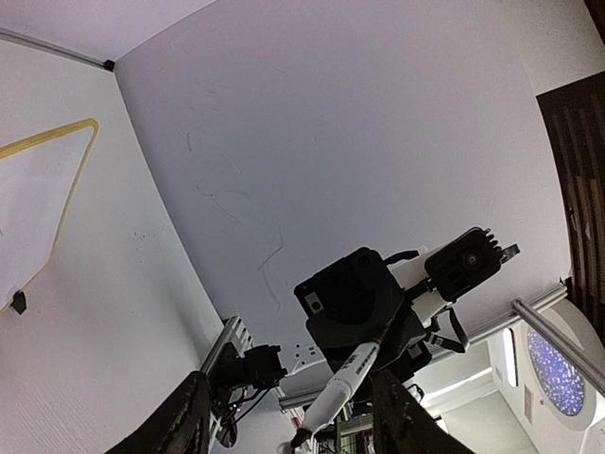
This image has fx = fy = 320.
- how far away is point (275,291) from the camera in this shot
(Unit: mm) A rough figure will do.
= 779
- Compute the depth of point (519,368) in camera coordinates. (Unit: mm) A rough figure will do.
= 3124
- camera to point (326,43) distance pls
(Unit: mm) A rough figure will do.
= 661
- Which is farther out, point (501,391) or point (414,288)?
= point (501,391)
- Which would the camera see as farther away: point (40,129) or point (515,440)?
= point (515,440)
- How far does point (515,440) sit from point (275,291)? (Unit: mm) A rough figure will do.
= 4596
